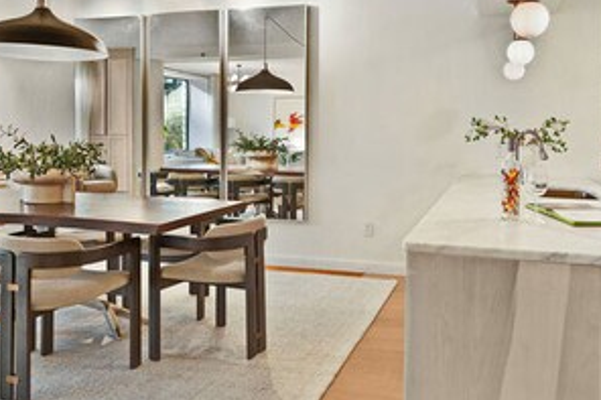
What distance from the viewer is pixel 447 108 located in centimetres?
454

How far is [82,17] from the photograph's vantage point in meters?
5.60

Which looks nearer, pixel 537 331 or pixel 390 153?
pixel 537 331

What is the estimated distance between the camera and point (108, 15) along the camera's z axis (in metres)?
5.50

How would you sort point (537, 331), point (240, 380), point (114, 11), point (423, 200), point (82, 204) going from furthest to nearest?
point (114, 11) > point (423, 200) > point (82, 204) > point (240, 380) > point (537, 331)

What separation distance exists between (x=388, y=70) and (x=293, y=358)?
2.57m

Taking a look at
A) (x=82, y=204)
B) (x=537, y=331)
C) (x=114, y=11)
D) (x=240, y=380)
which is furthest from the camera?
(x=114, y=11)

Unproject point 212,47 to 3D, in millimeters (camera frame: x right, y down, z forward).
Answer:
(-792, -1417, 5177)

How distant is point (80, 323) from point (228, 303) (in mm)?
916

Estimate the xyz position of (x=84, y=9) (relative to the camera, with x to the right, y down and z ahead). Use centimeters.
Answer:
(-210, -190, 564)

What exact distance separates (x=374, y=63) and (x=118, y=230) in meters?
2.70

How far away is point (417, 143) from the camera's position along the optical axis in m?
4.65

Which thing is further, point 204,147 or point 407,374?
point 204,147

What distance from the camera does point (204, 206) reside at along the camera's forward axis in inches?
132

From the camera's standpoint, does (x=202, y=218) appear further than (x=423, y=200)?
No

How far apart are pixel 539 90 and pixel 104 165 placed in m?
3.98

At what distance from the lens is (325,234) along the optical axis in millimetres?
5054

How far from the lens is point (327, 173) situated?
498 cm

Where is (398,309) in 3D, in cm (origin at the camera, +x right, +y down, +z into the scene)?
(68, 72, 391)

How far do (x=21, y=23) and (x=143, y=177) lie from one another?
2417 millimetres

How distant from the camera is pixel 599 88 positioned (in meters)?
4.10

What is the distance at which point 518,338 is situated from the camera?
64.5 inches

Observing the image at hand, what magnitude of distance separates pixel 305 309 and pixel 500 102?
221cm
